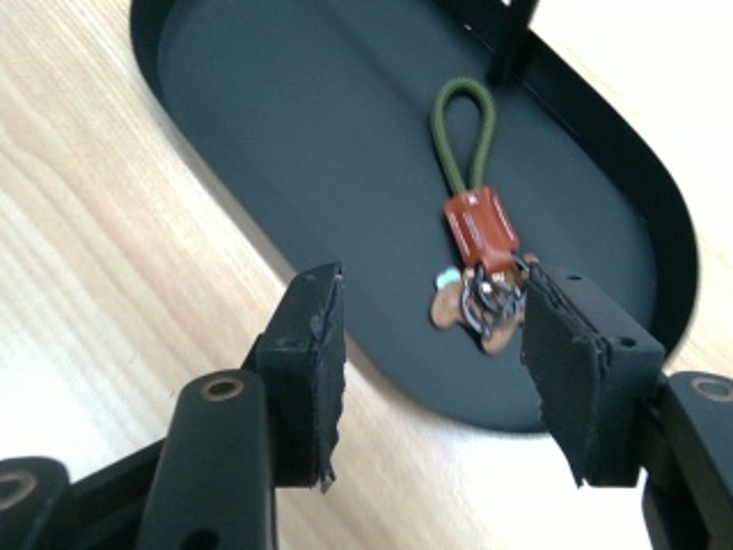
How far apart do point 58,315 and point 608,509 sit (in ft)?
0.831

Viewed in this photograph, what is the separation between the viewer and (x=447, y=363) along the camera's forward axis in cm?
21.9

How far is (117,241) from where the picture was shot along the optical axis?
0.235 m

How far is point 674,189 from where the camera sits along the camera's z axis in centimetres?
20.8

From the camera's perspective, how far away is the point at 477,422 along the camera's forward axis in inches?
8.10

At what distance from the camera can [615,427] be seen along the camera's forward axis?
0.237 feet

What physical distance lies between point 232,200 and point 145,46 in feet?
0.300

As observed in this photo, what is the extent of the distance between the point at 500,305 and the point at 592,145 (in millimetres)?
95

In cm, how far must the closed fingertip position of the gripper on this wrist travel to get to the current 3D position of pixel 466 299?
11.3

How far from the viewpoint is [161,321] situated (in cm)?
22.6

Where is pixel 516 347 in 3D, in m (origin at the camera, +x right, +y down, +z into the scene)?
(0.068, 0.032, 0.221)

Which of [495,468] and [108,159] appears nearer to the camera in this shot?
[495,468]

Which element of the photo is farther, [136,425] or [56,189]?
[56,189]

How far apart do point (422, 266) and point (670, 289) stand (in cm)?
11.3

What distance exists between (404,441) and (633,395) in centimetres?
15.3

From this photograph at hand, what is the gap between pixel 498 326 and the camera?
0.718 ft

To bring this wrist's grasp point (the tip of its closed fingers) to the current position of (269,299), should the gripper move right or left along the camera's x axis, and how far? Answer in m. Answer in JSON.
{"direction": "left", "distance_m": 0.058}

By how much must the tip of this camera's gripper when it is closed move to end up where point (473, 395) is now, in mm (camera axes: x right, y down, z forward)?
(32, 46, 104)

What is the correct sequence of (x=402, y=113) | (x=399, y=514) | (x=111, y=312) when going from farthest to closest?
1. (x=402, y=113)
2. (x=111, y=312)
3. (x=399, y=514)

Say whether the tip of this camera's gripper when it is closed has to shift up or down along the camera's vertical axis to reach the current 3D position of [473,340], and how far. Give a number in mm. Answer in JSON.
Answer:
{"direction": "down", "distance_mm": 23}

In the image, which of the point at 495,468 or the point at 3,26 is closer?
the point at 495,468

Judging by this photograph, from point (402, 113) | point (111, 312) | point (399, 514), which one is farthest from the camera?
point (402, 113)

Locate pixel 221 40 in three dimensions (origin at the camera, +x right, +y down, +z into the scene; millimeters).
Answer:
(-75, -122, 262)

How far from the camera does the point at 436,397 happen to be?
215mm

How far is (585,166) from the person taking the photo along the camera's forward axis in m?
0.242

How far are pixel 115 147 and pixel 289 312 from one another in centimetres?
20.7

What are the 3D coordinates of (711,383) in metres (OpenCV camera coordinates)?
(0.047, 0.015, 0.065)
